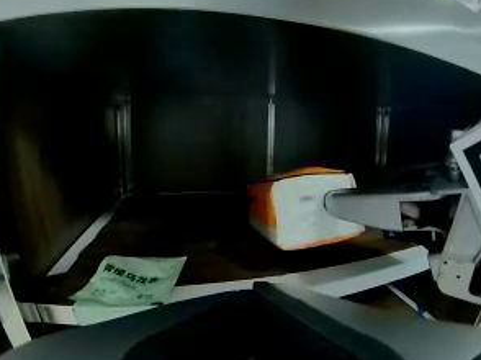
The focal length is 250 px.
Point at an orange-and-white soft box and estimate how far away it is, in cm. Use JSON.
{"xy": [298, 208], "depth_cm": 22.8}
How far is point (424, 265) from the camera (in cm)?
28.0
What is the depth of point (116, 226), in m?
0.35
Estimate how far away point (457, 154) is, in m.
0.13
